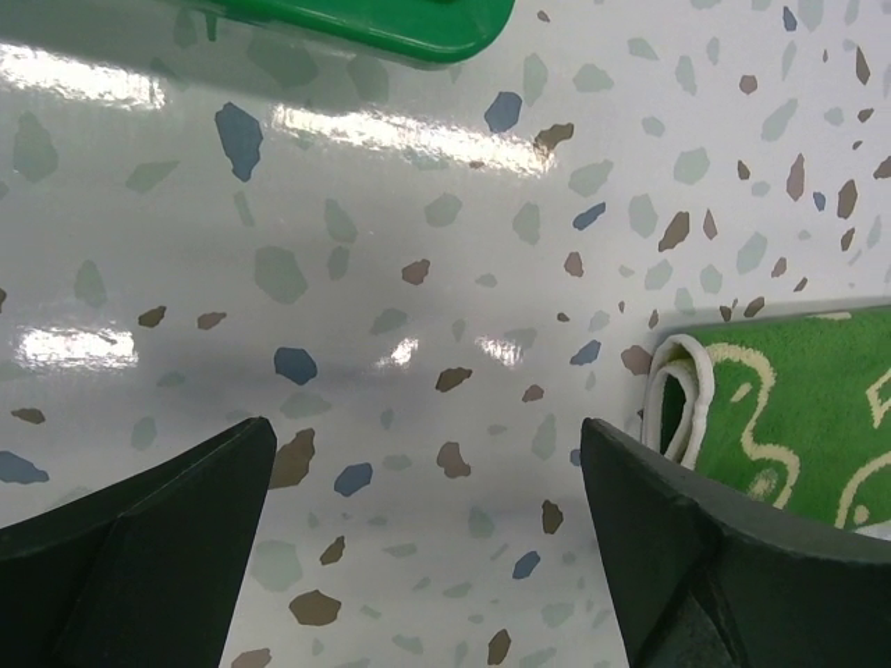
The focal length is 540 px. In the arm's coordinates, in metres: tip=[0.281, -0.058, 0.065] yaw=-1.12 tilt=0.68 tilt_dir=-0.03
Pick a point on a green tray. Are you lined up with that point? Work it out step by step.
Green tray: pixel (435, 31)
Spot straight below the gripper: (377, 369)
Error right in the picture ≈ 0.000 m
Error up in the picture ≈ 0.096 m
Picture right, in the arm's axes = (cos(yaw), sin(yaw)) = (cos(-1.12), sin(-1.12)) = (0.436, -0.900)
Picture up, in the arm's axes = (-sin(yaw), cos(yaw)) = (0.900, 0.436)
Move = error right · picture right + error up · picture up = 0.000 · (0.436, -0.900) + 0.096 · (0.900, 0.436) = (0.086, 0.042) m
New position = tip + move = (0.281, -0.058) + (0.086, 0.042) = (0.367, -0.016) m
Length of the move = √(0.086² + 0.042²) = 0.096 m
Lined up (within 0.02 m)? 0.096 ≥ 0.02, so no
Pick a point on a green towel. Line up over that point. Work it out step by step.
Green towel: pixel (771, 407)
Spot straight below the gripper: (377, 369)
Error right in the picture ≈ 0.189 m
Error up in the picture ≈ -0.036 m
Picture right, in the arm's axes = (cos(yaw), sin(yaw)) = (cos(-1.12), sin(-1.12)) = (0.436, -0.900)
Picture up, in the arm's axes = (-sin(yaw), cos(yaw)) = (0.900, 0.436)
Move = error right · picture right + error up · picture up = 0.189 · (0.436, -0.900) + (-0.036) · (0.900, 0.436) = (0.050, -0.186) m
New position = tip + move = (0.281, -0.058) + (0.050, -0.186) = (0.331, -0.244) m
Length of the move = √(0.050² + (-0.186)²) = 0.193 m
Lined up to begin with (within 0.02 m)? 0.193 ≥ 0.02, so no
